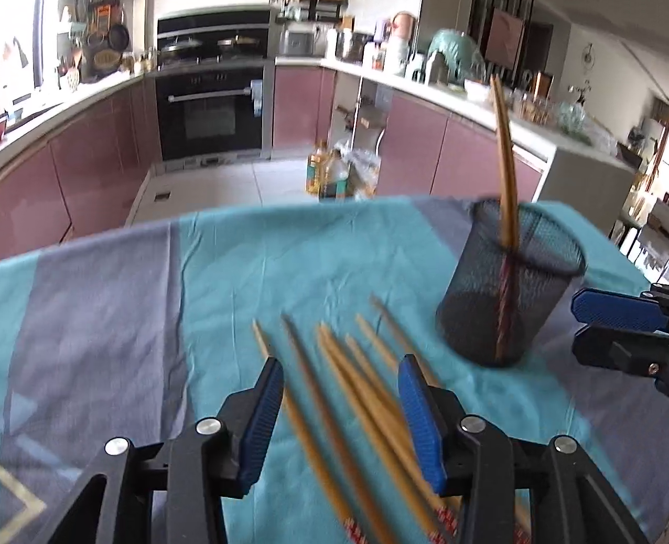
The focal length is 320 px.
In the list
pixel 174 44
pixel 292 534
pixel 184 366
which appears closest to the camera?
pixel 292 534

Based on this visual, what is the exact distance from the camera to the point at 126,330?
8.20 inches

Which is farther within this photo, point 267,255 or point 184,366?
point 267,255

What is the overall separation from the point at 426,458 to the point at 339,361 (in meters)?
0.146

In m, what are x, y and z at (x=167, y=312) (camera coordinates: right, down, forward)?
(-0.131, 0.031, 0.227)

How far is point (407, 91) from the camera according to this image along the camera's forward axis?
1.080m

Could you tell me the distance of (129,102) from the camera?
1455 millimetres

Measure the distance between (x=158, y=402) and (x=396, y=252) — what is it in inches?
9.75

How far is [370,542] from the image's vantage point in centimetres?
12.4

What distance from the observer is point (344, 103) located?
178.2 cm

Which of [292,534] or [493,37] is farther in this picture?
[493,37]

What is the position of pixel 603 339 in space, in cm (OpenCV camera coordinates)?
(11.8, 2.8, 10.2)

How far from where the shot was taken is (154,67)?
5.565ft

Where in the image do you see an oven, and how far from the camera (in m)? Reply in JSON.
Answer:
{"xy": [211, 110], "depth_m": 1.906}

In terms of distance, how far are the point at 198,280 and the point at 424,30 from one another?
1.831 meters

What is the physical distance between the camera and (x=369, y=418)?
7.27 inches

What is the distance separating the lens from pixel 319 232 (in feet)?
1.060

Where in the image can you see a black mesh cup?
[510,299]

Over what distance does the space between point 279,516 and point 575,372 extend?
258 mm
